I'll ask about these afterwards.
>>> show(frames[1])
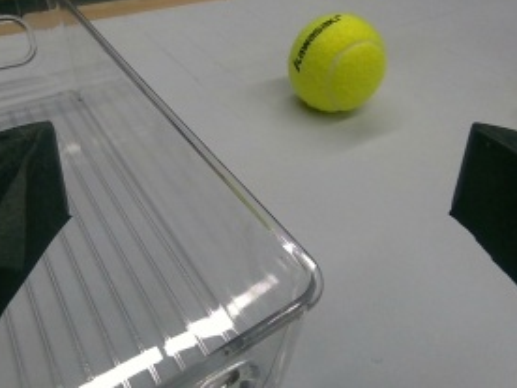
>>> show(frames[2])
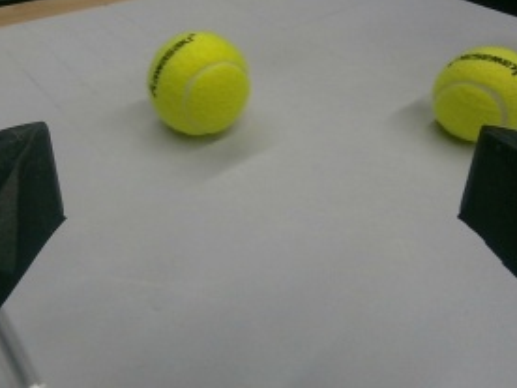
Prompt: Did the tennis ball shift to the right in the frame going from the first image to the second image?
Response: no

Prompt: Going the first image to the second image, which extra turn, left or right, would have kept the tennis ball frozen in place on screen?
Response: left

